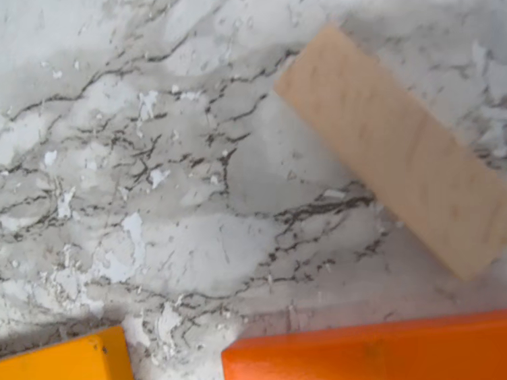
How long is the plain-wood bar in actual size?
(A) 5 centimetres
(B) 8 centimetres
(B)

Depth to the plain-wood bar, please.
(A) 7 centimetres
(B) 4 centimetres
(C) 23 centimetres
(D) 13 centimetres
(D)

